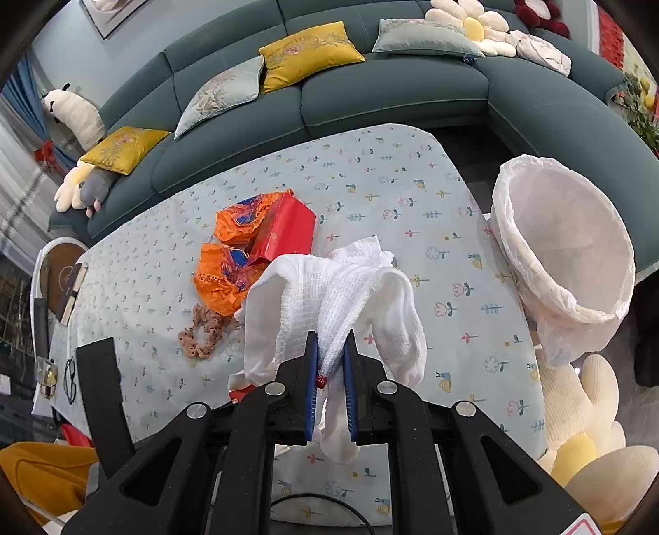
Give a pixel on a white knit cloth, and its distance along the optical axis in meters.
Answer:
(329,296), 0.127 meters

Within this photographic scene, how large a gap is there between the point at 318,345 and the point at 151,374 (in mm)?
340

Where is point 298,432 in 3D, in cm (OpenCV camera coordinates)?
(-0.9, 4.5, 6.4)

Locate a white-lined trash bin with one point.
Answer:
[564, 255]

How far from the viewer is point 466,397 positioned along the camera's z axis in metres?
0.193

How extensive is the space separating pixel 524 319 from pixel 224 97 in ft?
3.741

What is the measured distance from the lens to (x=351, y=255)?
0.298 m

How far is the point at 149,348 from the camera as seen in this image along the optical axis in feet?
1.042

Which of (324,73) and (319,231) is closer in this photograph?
(319,231)

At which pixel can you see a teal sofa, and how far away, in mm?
[370,95], 676 mm

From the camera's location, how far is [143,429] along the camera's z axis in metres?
0.254

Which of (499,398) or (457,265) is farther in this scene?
(457,265)

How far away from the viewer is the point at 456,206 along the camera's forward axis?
291 millimetres

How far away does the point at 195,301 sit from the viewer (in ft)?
1.097

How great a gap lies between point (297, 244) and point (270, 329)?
0.569ft

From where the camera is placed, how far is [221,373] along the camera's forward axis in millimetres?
268

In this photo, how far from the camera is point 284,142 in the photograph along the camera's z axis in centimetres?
81.1

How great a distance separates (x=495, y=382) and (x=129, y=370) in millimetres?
514

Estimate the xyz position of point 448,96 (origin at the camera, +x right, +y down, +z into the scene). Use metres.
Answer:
(0.405, -0.624, 0.646)

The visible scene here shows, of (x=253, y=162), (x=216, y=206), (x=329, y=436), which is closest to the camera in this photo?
(x=329, y=436)

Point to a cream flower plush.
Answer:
(584, 419)
